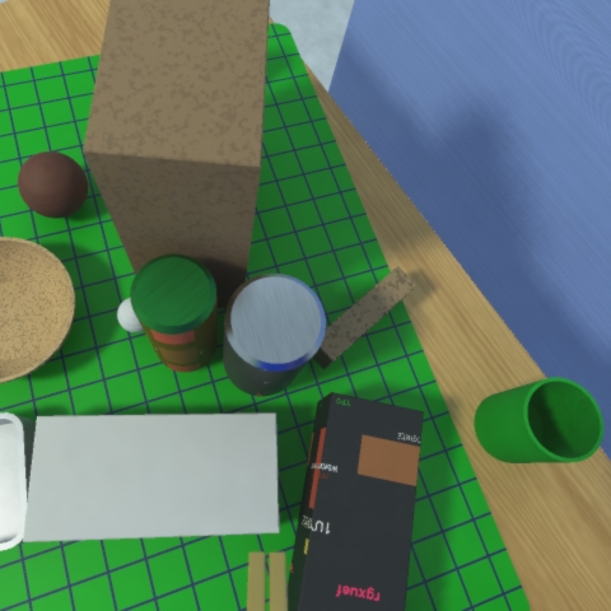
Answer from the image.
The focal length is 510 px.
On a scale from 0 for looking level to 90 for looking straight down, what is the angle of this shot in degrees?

Roughly 70 degrees.

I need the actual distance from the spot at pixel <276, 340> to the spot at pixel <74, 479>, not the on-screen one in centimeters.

Roughly 17.8 cm.

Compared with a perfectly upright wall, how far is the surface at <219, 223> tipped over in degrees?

Roughly 0 degrees.

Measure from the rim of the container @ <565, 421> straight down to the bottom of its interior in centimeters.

Roughly 6.8 cm.

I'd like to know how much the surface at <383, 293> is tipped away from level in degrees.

Roughly 0 degrees.

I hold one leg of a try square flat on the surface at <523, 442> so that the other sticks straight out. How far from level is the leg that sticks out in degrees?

Roughly 0 degrees.

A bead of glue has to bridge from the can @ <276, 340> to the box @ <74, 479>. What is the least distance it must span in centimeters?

Roughly 1.7 cm.

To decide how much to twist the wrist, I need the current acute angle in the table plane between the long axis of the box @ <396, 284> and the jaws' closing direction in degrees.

Roughly 41 degrees.

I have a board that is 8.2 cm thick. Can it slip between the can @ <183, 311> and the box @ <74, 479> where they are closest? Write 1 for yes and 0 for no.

0

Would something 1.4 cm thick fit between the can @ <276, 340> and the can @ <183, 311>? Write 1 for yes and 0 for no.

0

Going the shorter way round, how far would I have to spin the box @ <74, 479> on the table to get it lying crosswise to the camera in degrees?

Roughly 3 degrees.

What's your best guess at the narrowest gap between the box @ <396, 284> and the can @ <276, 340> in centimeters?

Roughly 0.7 cm.

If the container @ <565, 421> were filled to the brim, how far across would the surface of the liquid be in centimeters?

Roughly 5.5 cm.

